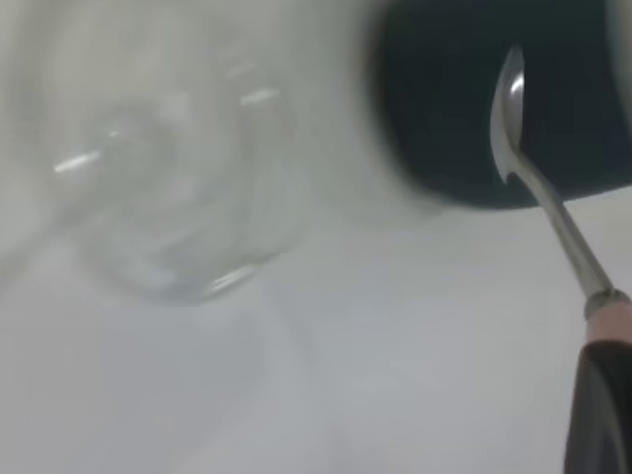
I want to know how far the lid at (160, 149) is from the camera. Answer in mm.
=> Approx. 275 mm
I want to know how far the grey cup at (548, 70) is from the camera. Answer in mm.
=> Approx. 330 mm
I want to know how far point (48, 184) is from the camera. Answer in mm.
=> Approx. 241 mm
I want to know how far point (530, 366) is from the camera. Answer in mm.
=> Approx. 477 mm
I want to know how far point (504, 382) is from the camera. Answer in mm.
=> Approx. 452 mm
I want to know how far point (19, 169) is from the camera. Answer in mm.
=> Approx. 235 mm
